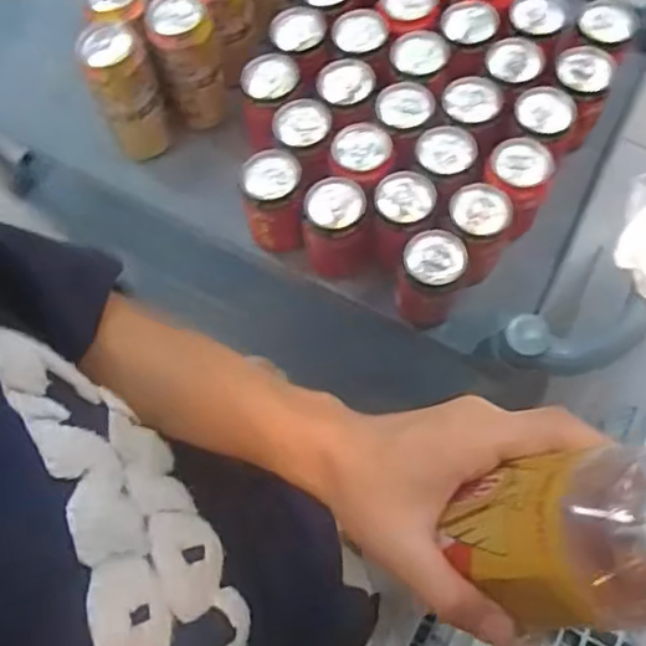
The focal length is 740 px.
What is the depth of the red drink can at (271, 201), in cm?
76.4
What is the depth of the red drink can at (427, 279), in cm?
74.0
